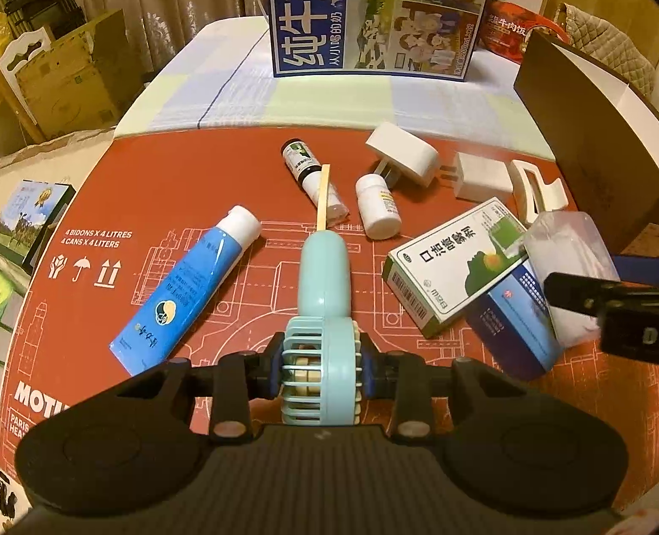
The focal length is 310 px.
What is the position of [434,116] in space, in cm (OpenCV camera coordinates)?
(12.4, -17.6, 32.4)

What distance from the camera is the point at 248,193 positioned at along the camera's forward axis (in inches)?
10.10

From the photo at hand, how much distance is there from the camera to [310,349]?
13.0 cm

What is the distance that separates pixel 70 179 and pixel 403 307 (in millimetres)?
936

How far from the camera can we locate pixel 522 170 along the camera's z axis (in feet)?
0.820

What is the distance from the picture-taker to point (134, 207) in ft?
0.818

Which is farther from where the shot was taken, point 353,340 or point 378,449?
point 353,340

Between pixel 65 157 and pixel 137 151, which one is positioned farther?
pixel 65 157

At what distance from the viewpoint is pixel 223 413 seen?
0.066 meters

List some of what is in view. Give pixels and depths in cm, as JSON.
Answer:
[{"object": "light blue handheld fan", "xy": [325, 273], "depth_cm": 18.0}, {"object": "dropper bottle", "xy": [306, 172], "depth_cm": 24.3}, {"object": "blue tube", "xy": [183, 290], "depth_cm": 19.5}, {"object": "white pill bottle", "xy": [377, 205], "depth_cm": 21.8}, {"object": "blue carton", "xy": [517, 327], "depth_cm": 15.9}, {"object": "red cardboard sheet", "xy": [162, 172], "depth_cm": 27.2}]

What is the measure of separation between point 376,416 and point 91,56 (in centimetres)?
114.7

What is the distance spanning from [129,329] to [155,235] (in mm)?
86

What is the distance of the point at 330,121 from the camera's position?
0.309 metres

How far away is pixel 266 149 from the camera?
286 mm

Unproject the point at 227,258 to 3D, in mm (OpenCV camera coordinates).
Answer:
(-67, -6, 201)

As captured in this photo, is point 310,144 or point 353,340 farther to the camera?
point 310,144

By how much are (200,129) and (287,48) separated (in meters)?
0.152

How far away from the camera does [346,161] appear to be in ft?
0.917
